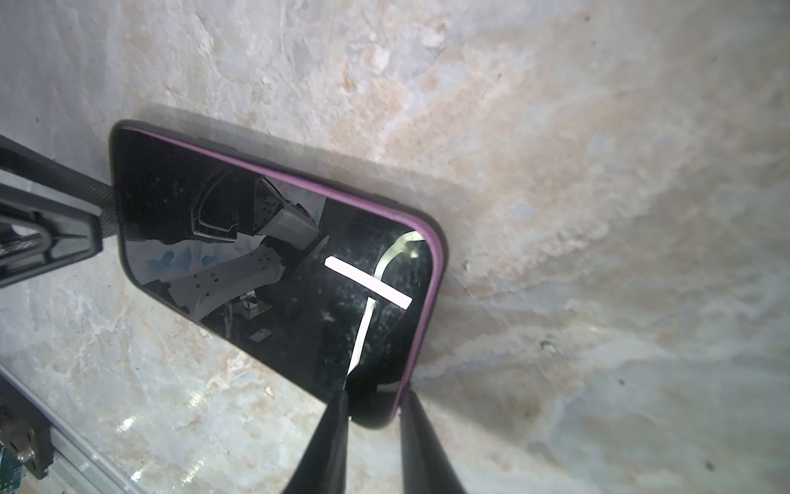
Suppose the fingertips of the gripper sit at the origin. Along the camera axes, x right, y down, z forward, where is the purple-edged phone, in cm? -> (-2.4, -4.4, 0.3)
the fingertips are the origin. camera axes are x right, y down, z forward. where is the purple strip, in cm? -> (-1.7, -6.8, -0.5)
